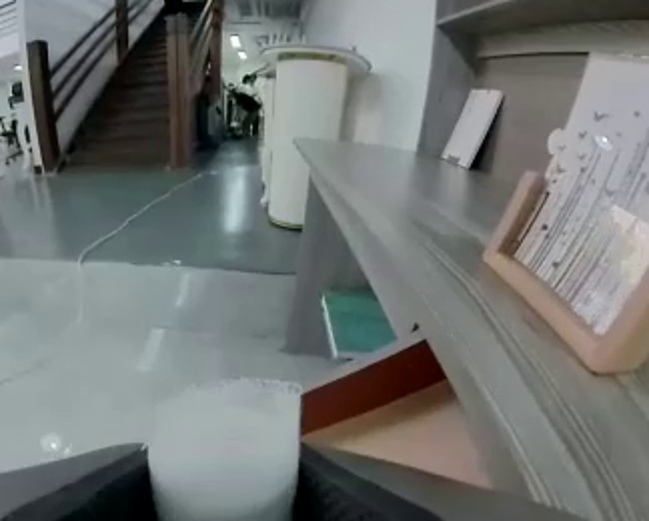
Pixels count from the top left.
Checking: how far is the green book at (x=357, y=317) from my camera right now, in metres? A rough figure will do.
0.82 m or so.
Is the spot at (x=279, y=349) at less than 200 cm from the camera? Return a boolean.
True
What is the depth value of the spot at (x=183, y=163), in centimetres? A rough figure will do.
The spot at (x=183, y=163) sits about 241 cm away.
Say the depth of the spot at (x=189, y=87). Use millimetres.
2242 mm from the camera.
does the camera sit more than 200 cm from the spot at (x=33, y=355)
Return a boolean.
False
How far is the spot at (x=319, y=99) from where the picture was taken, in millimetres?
The camera is 1178 mm from the spot at (x=319, y=99).
